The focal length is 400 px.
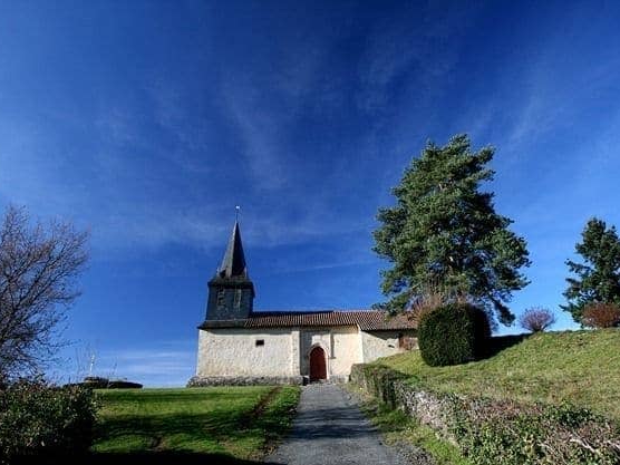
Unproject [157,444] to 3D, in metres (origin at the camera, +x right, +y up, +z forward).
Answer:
(-3.83, -5.35, 10.21)

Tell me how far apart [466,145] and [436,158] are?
6.45 feet

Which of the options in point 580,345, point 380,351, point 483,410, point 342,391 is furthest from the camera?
point 380,351

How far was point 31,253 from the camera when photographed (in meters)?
11.4

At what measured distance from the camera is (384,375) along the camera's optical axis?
49.8 feet

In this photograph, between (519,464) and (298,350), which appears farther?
(298,350)

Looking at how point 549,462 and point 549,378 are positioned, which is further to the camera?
point 549,378

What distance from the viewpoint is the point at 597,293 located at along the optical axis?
29.1m

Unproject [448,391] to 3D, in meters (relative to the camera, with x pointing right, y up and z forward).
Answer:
(3.54, -4.07, 10.21)

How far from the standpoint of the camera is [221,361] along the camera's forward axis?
3322 cm

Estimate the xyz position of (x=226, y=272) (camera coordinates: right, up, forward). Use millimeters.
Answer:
(-7704, -3745, 37573)

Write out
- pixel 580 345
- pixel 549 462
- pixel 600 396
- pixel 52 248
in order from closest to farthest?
1. pixel 549 462
2. pixel 600 396
3. pixel 52 248
4. pixel 580 345

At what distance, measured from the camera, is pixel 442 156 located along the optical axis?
83.5ft

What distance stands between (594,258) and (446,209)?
1546cm

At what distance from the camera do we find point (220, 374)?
108ft

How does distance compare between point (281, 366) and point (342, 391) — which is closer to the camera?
point (342, 391)

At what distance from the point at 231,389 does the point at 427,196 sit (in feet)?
53.6

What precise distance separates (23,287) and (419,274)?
1832 cm

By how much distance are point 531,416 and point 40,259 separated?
12475 mm

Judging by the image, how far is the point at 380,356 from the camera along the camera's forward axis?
32705 mm

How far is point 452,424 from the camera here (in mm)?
8468

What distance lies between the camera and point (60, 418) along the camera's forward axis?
288 inches

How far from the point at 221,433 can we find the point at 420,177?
19.4 metres
